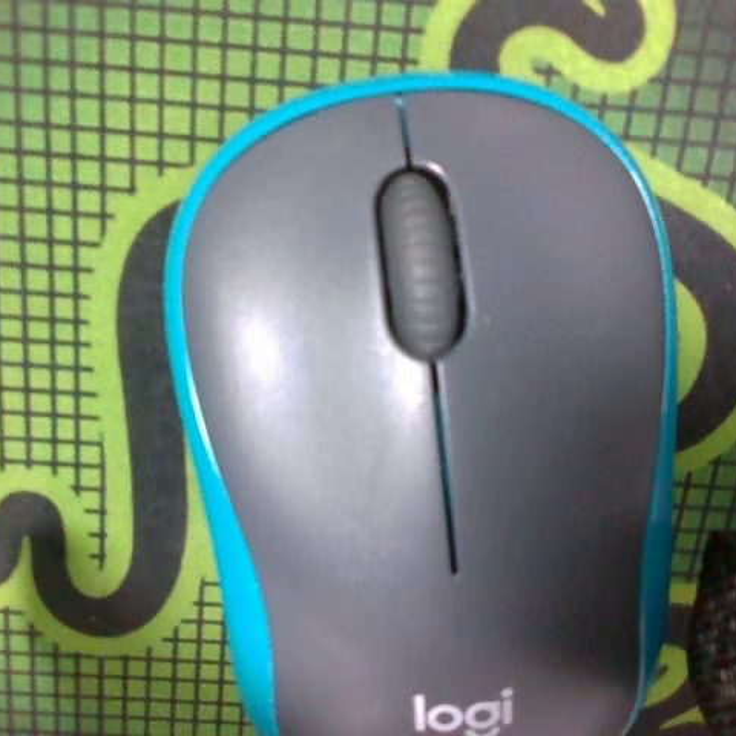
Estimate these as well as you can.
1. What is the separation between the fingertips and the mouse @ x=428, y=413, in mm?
35 millimeters
